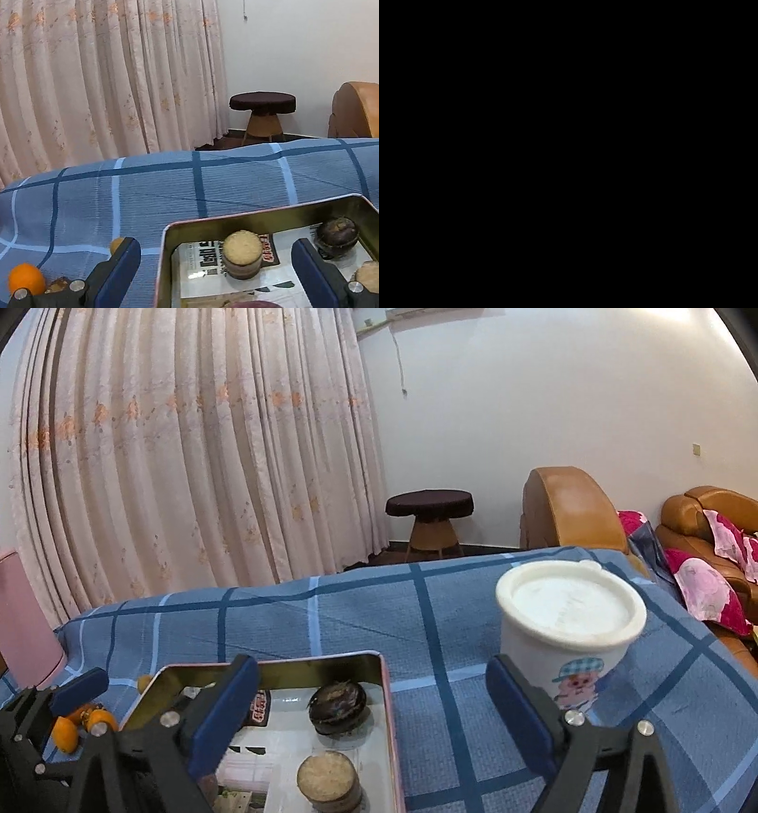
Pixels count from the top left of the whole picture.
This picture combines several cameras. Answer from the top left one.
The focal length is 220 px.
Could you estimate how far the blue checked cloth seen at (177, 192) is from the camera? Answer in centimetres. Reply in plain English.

From the viewpoint of this photo, the blue checked cloth seen at (177, 192) is 25.4 centimetres away.

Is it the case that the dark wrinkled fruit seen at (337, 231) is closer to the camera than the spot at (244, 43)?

Yep.

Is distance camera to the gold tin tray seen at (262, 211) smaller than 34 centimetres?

Yep.

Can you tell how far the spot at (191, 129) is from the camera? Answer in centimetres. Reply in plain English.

The range from the camera to the spot at (191, 129) is 203.6 centimetres.

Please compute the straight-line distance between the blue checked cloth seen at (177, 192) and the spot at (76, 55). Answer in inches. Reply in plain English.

Straight-line distance, the blue checked cloth seen at (177, 192) to the spot at (76, 55): 42.7 inches.

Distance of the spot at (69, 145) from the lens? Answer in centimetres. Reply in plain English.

The depth of the spot at (69, 145) is 106.4 centimetres.

